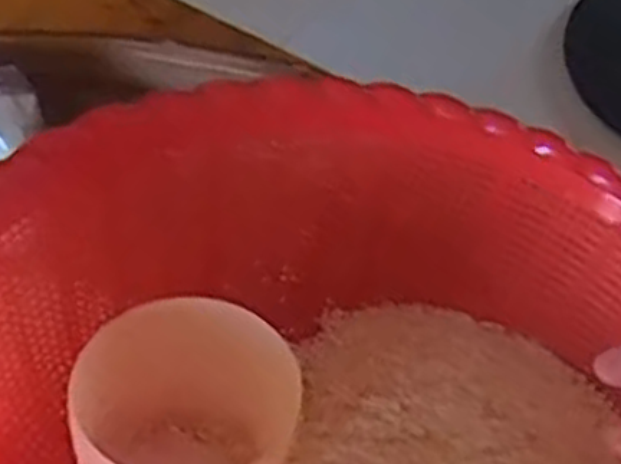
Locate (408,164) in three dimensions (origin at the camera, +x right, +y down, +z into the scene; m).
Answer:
(0.045, -0.031, 0.457)

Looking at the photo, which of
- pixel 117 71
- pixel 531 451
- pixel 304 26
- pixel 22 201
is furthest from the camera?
pixel 304 26

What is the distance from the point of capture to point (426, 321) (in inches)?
18.90

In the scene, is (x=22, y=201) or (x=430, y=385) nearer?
(x=22, y=201)

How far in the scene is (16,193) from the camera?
0.364 metres

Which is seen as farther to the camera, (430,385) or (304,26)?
(304,26)

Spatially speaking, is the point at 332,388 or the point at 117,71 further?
the point at 117,71

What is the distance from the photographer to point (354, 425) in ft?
1.424

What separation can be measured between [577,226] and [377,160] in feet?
0.312

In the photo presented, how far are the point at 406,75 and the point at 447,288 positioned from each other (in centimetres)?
176.0

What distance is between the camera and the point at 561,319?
469 mm

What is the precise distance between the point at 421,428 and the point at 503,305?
3.24 inches

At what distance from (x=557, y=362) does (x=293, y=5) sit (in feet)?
5.681

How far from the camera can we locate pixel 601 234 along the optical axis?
441 mm

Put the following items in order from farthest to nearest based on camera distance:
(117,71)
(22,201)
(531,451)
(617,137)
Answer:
(617,137)
(117,71)
(531,451)
(22,201)

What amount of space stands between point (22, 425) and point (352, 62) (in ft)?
5.995

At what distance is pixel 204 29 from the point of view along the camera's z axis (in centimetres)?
67.2

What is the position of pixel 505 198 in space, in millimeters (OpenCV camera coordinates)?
(89, -15, 454)

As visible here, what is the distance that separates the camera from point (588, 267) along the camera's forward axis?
0.452 m

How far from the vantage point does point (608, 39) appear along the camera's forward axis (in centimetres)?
169.1

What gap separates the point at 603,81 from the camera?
1.672 m

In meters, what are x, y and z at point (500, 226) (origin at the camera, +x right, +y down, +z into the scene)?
(0.088, -0.002, 0.463)

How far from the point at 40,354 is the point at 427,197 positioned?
7.03 inches
